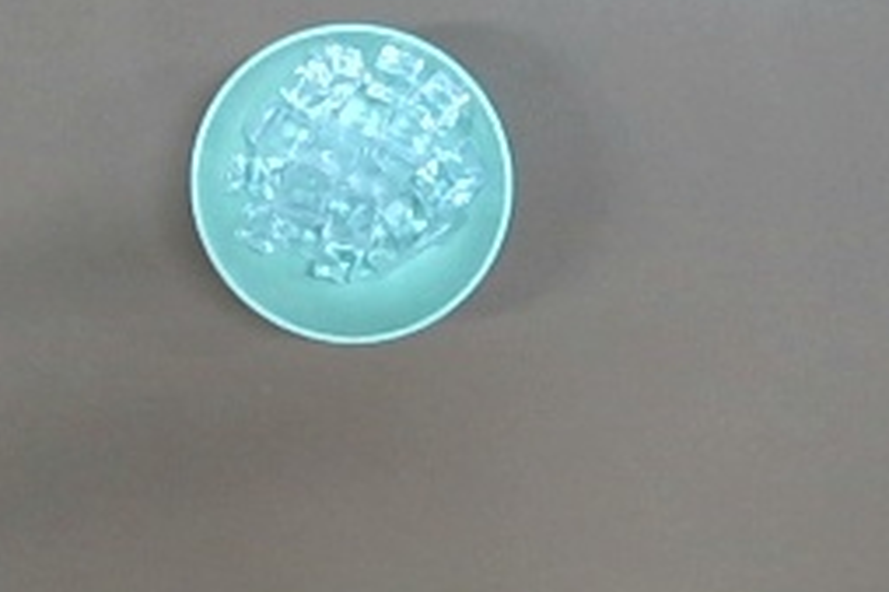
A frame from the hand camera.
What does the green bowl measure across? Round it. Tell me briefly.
Probably around 0.13 metres.
